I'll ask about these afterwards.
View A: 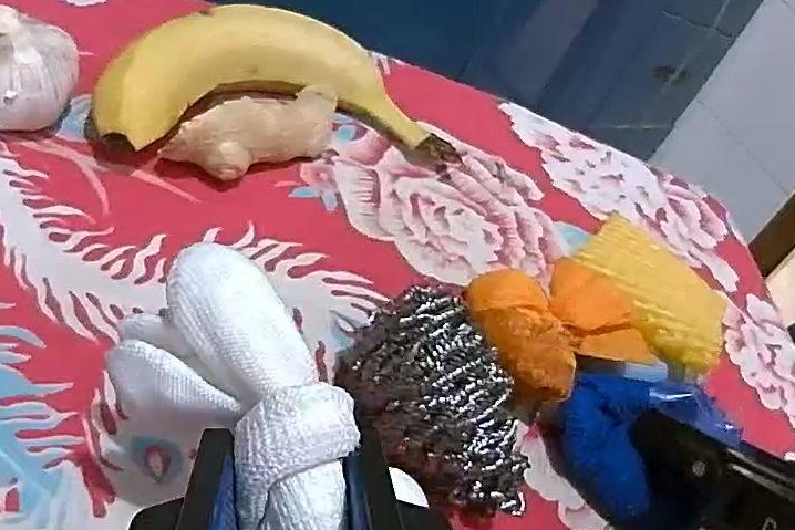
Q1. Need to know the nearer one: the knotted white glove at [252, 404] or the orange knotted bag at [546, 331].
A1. the knotted white glove

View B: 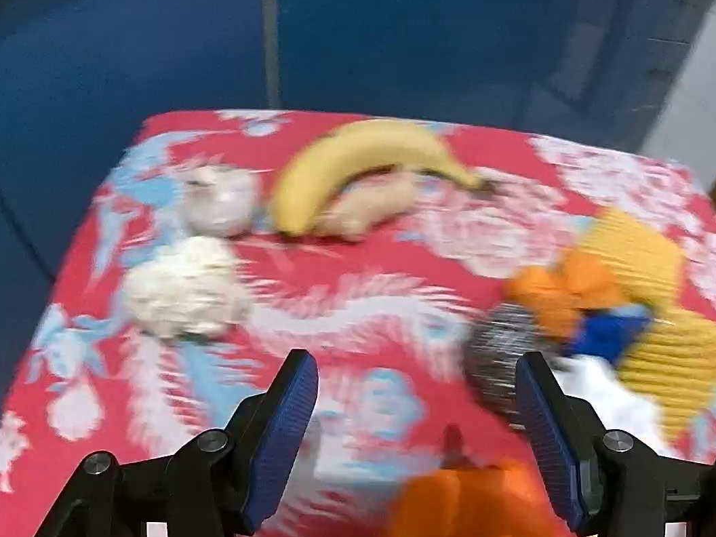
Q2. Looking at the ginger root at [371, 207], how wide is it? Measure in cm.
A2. approximately 3.4 centimetres

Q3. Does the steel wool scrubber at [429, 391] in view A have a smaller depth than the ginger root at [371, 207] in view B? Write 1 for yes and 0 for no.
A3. 1

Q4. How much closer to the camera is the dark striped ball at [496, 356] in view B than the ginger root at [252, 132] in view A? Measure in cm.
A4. 6.2 centimetres

